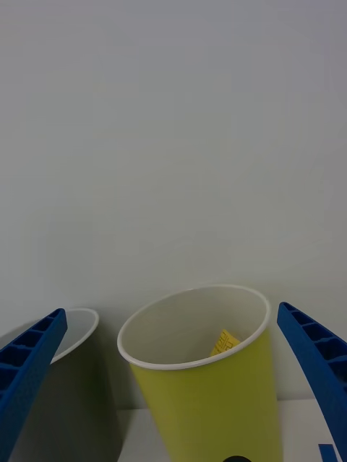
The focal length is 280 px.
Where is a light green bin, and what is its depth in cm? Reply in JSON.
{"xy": [210, 404], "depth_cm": 30.3}
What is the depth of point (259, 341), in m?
0.310
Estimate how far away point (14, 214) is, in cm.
50.7
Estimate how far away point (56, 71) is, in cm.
43.6
